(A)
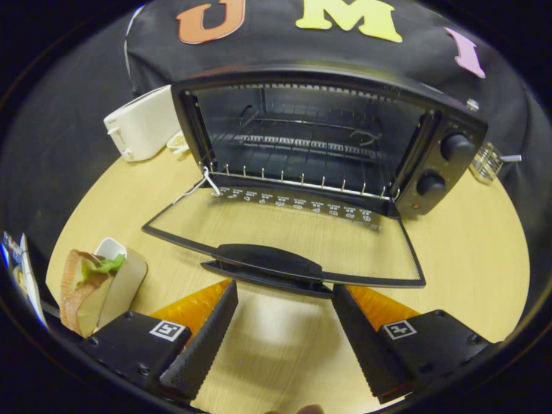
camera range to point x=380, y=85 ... 10.8cm.
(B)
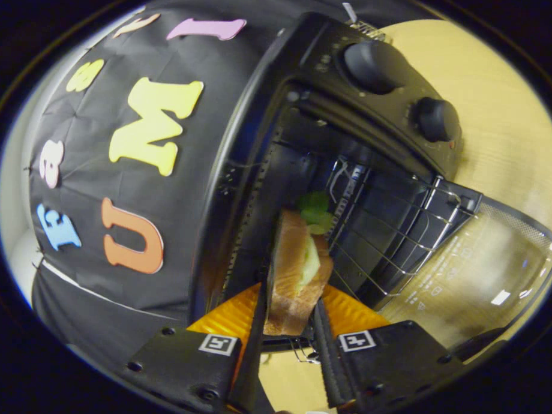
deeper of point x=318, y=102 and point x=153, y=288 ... Point x=153, y=288.
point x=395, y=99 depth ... 9.3cm.
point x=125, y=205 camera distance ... 51.7cm.
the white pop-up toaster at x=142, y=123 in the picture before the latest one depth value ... 31.1cm.
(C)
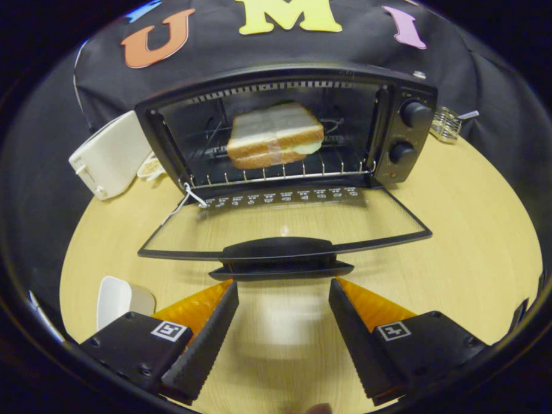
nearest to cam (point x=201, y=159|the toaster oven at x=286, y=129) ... The toaster oven at x=286, y=129.
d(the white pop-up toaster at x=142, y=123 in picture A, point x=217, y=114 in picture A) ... 23.1cm.
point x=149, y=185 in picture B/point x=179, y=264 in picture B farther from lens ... Point x=179, y=264 in picture B.
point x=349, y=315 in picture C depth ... 9.0cm.
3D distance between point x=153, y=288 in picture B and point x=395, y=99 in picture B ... 93.8cm.
